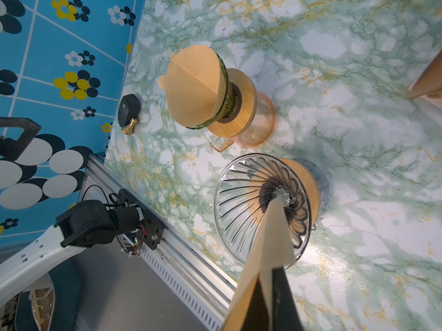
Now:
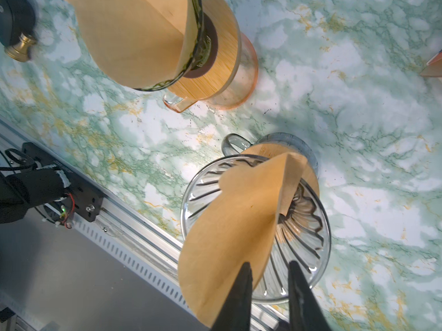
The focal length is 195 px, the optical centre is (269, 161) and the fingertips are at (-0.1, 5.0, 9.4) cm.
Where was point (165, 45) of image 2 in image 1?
[210, 105]
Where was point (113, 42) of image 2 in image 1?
[182, 105]
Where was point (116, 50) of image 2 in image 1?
[182, 109]
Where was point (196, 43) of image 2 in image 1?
[224, 97]
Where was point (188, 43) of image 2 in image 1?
[219, 97]
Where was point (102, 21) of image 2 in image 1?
[177, 96]
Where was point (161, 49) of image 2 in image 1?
[207, 107]
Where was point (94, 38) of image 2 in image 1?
[173, 106]
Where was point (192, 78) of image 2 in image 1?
[226, 123]
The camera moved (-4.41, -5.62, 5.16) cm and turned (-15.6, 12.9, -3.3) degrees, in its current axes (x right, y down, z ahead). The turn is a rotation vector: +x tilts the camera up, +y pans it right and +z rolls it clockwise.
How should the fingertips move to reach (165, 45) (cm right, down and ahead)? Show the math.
Same point in image 1: (210, 105)
Lens distortion: small
Without the rotation = (210, 105) rotated by (15.6, -12.9, 3.3) degrees = (151, 24)
Shift in y = 24 − 45 = -21 px
Pixels from centre = 24 − 161 = -137 px
Depth = (focal length × move down − pixels from centre × move ahead) ÷ shift = (195 × (-5.62) − (-137) × 5.16) ÷ (-21) = (-1095.9 − (-706.92)) ÷ (-21) = -388.98 ÷ (-21) = 18.5 cm
Right of the camera ≈ -10.0 cm
Down from the camera ≈ -10.4 cm
From the fingertips = (right, down, depth) − fingertips = (-10.0, -10.4, 18.5) − (-0.1, 5.0, 9.4) = (-9.9, -15.4, 9.1) cm
Between the fingers? no
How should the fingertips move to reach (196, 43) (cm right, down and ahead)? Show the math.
Same point in image 1: (224, 97)
Lens distortion: small
Without the rotation = (224, 97) rotated by (15.6, -12.9, 3.3) degrees = (169, 16)
Shift in x = 169 − 196 = -27 px
Pixels from centre = 169 − 269 = -100 px
Depth = (focal length × move right − pixels from centre × move ahead) ÷ shift = (195 × (-4.41) − (-100) × 5.16) ÷ (-27) = (-859.95 − (-516)) ÷ (-27) = -343.95 ÷ (-27) = 12.7 cm
Right of the camera ≈ -4.8 cm
Down from the camera ≈ -7.2 cm
From the fingertips = (right, down, depth) − fingertips = (-4.8, -7.2, 12.7) − (-0.1, 5.0, 9.4) = (-4.7, -12.2, 3.3) cm
Between the fingers? no
